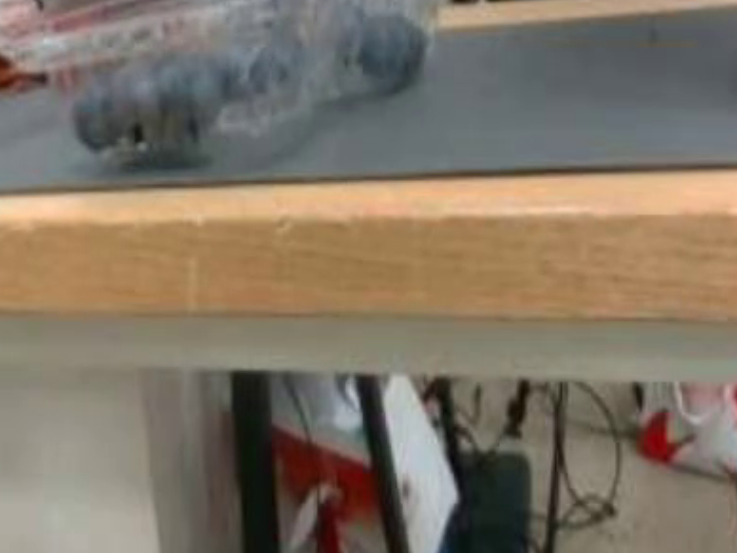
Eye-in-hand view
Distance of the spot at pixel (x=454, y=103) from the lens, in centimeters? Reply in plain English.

37 cm or so.

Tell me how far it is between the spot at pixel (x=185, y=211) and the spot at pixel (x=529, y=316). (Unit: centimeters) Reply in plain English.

Approximately 10 cm.

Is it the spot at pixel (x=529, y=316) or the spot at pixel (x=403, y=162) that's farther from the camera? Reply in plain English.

The spot at pixel (x=403, y=162).

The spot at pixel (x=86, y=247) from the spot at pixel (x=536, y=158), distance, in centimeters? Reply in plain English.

13 cm or so.

